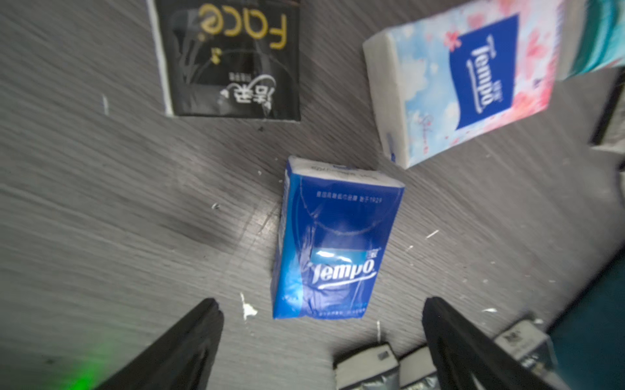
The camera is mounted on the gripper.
The TCP reaches the floral packet at pixel (466, 84) after a tool-frame translation of 0.058 metres right, 0.083 metres up and 0.030 metres forward.
Aiming the tool tip at the black packet at pixel (233, 57) without moving forward requires 0.028 metres left and 0.092 metres up.
Right now, the blue packet at pixel (334, 243) is 0.030 metres from the gripper tips.
